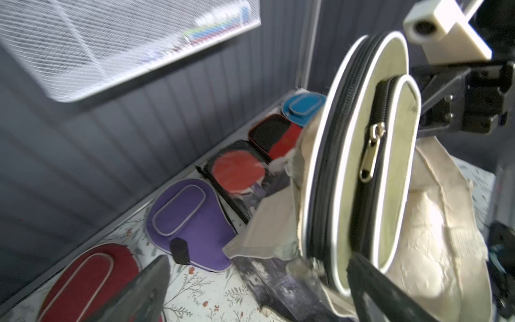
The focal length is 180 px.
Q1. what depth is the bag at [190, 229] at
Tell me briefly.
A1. I'd say 0.475 metres.

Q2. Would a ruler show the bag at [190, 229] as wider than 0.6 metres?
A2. Nope

